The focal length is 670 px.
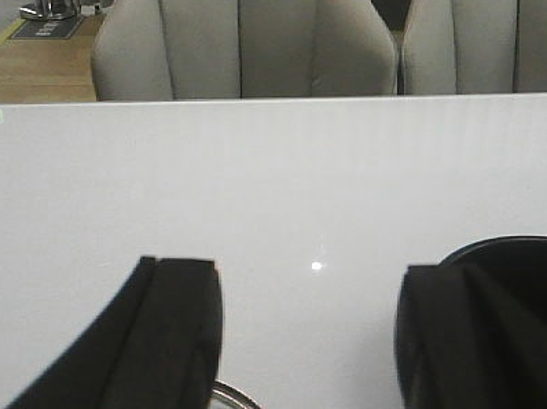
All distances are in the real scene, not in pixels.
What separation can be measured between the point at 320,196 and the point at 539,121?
0.344m

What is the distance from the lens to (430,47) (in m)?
1.101

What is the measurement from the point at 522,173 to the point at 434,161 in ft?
0.311

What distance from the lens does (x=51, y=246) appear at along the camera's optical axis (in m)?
0.607

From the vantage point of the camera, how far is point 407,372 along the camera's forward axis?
0.339ft

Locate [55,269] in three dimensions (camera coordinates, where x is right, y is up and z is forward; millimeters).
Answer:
(-179, -53, 577)

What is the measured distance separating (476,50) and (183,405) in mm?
1178

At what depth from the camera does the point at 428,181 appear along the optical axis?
0.705m

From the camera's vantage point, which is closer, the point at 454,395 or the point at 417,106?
the point at 454,395

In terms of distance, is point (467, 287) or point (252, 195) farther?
point (252, 195)

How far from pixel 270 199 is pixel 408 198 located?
0.140 m

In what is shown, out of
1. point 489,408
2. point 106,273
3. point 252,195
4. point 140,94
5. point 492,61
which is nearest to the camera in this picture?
point 489,408

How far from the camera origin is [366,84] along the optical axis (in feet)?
3.574

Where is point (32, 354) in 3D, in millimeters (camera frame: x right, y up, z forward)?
(-167, -103, 493)

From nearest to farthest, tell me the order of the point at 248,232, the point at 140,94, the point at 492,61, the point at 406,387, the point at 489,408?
the point at 489,408, the point at 406,387, the point at 248,232, the point at 140,94, the point at 492,61

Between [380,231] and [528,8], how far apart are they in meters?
0.751

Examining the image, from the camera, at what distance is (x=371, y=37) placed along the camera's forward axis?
1069mm

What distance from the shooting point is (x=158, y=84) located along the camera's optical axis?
1098mm

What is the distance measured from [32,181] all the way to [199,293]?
0.646 metres

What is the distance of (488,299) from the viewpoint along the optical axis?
0.097 metres

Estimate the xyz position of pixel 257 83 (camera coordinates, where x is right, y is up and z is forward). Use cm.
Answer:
(-2.8, 21.4, 117.3)

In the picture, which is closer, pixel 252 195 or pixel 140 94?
pixel 252 195

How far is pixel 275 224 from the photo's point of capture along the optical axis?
0.633m
